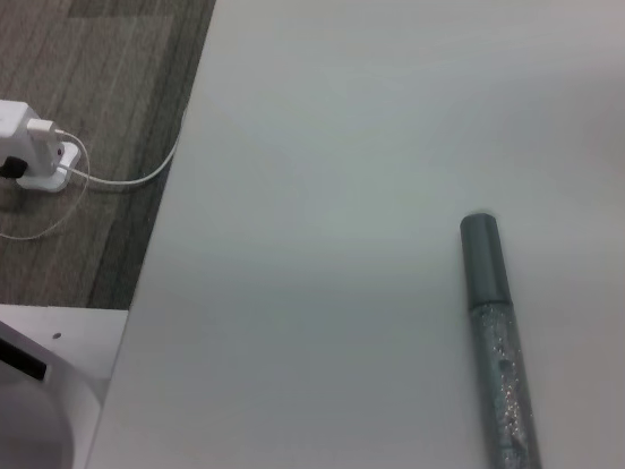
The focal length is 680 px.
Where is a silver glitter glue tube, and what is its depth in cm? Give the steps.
Pixel: (501, 376)
Edge pixels: (473, 356), (520, 349)
Size in the image = √((520 - 473)² + (356 - 349)²) = 48 px
Actual size ≈ 1.4 cm
Depth = focal length · actual size / size in the image = 680 · 1.4 / 48 = 19.8 cm
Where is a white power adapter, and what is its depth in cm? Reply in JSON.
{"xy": [19, 144], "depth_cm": 111.9}
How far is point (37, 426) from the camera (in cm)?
59.6
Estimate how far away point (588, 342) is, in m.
0.214
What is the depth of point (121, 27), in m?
1.397
